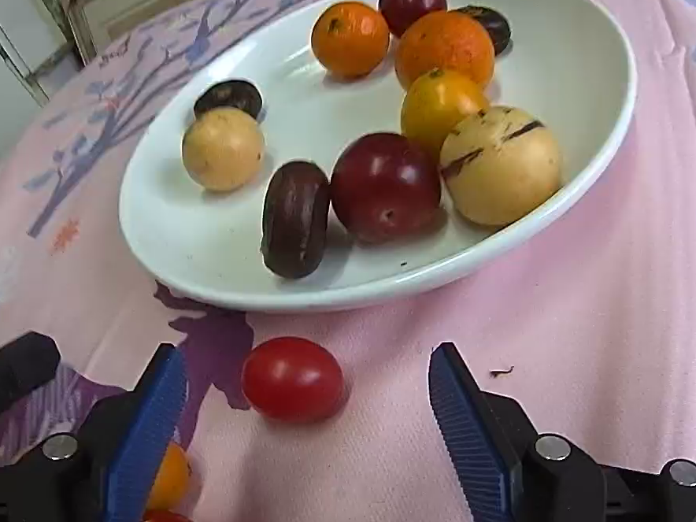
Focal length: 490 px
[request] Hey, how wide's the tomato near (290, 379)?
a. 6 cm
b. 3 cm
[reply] b. 3 cm
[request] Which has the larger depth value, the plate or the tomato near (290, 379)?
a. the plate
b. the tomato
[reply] a. the plate
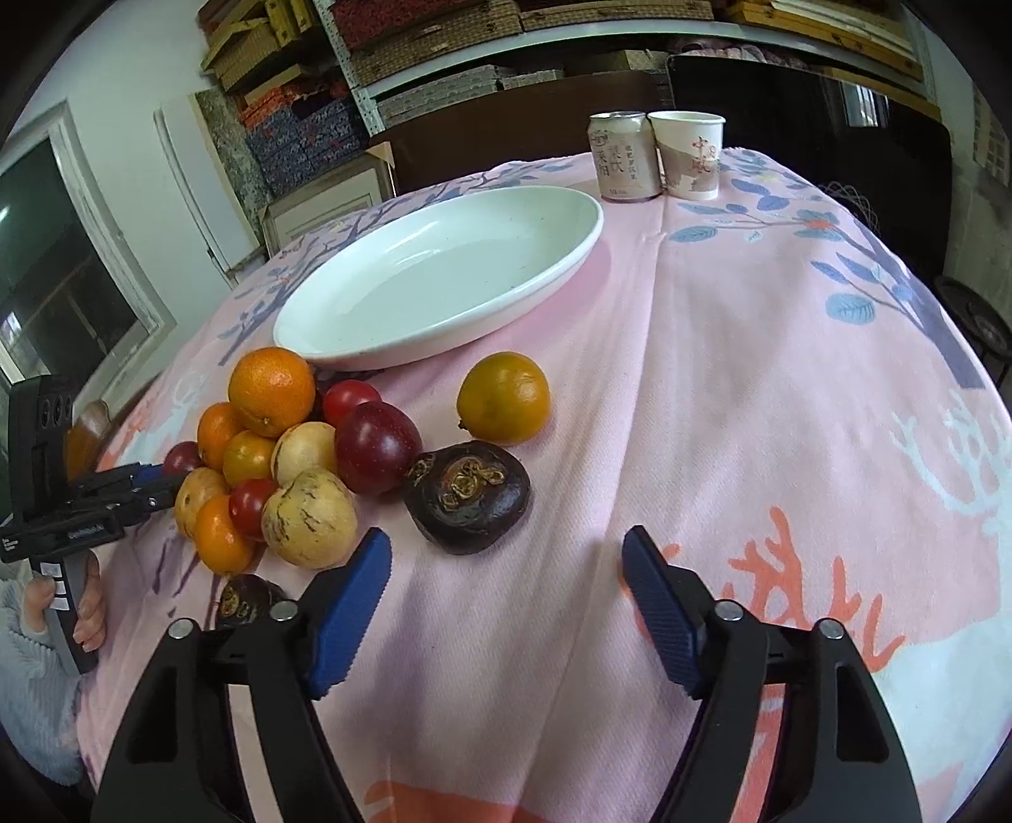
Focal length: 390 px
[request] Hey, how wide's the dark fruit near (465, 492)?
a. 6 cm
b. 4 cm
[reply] b. 4 cm
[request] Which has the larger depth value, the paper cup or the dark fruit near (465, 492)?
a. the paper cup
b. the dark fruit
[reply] a. the paper cup
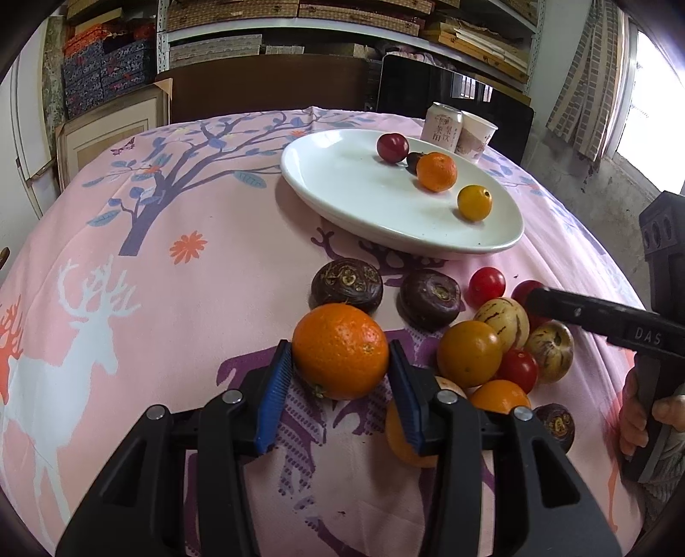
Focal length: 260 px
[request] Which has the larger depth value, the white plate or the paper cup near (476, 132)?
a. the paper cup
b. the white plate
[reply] a. the paper cup
